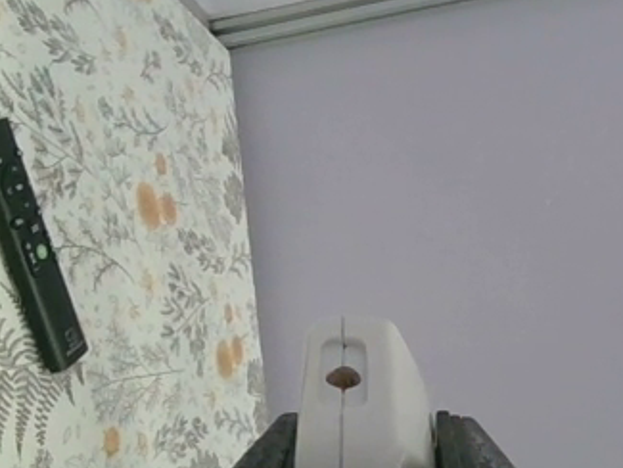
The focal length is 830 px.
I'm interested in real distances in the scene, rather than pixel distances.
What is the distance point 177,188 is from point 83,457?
0.300 metres

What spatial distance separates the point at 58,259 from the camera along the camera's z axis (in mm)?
560

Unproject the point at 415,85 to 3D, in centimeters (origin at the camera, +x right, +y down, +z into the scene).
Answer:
(11.9, -16.5, 94.7)

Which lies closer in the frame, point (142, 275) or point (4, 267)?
point (4, 267)

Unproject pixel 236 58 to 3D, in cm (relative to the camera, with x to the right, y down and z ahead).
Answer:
(-8.4, -20.3, 101.2)

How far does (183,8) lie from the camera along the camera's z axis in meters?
0.865

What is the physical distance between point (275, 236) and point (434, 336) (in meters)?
0.217

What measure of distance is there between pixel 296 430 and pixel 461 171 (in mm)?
815

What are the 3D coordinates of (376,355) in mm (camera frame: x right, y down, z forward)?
(10, 19, 125)

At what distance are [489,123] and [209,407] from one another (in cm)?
43.4

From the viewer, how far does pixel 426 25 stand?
0.955 m

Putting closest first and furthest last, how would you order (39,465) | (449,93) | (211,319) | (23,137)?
(39,465) → (23,137) → (211,319) → (449,93)

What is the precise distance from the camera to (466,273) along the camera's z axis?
2.930ft

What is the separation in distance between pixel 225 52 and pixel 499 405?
49.8 centimetres

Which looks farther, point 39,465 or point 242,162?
point 242,162

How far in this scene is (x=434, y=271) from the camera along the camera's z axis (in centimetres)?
90.4

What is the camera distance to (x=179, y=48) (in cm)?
83.7

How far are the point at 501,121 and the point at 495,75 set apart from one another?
5.3 cm

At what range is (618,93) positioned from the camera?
0.880 m

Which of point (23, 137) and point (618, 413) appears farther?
point (618, 413)

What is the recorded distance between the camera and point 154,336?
0.672 metres

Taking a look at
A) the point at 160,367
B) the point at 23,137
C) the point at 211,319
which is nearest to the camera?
the point at 23,137

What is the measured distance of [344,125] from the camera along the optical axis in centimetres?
96.2
